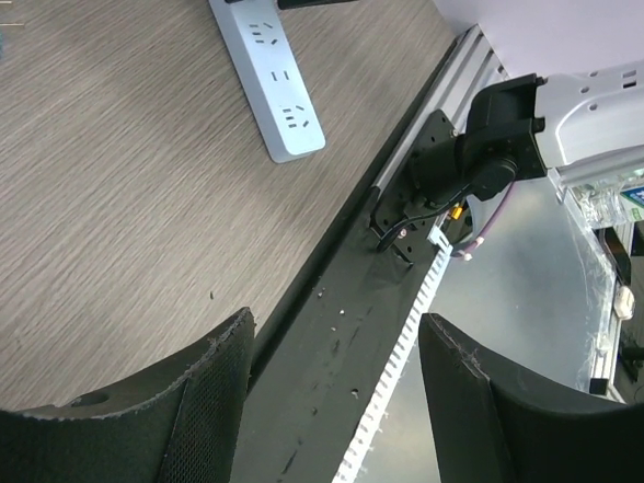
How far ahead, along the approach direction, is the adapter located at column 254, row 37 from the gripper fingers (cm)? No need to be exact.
27 cm.
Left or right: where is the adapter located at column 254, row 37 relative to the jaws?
Left.
